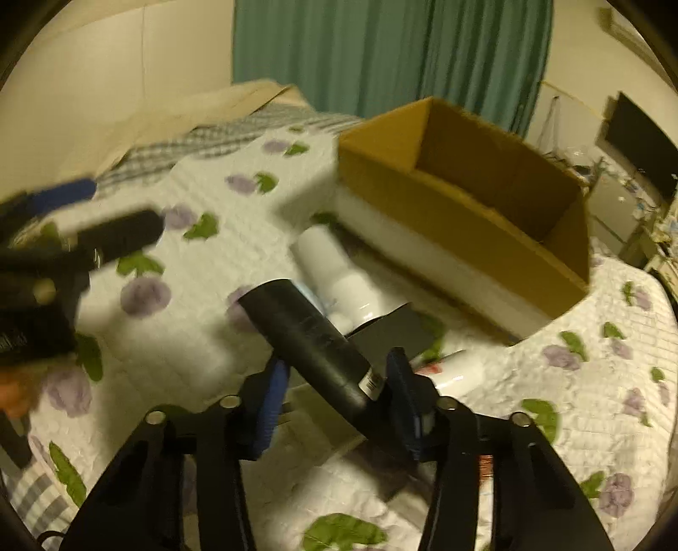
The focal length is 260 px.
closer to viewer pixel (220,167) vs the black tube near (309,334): the black tube near (309,334)
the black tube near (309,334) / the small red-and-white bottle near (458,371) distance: 0.121 metres
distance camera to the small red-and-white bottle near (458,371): 0.166 metres
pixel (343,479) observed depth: 0.122 metres
